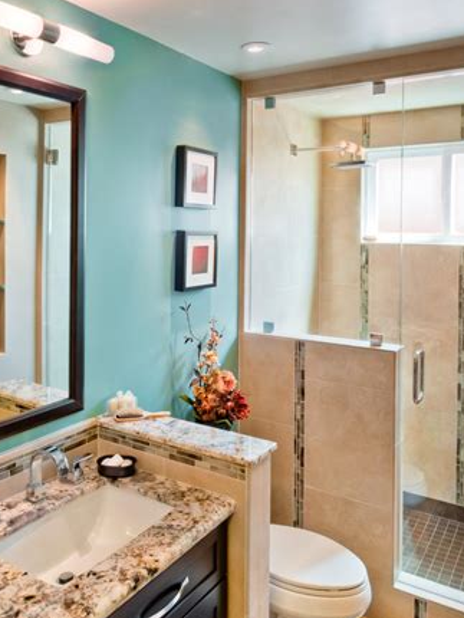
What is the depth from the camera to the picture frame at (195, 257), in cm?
251.8
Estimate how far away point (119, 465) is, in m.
1.879
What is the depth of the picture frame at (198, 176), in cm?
245.9
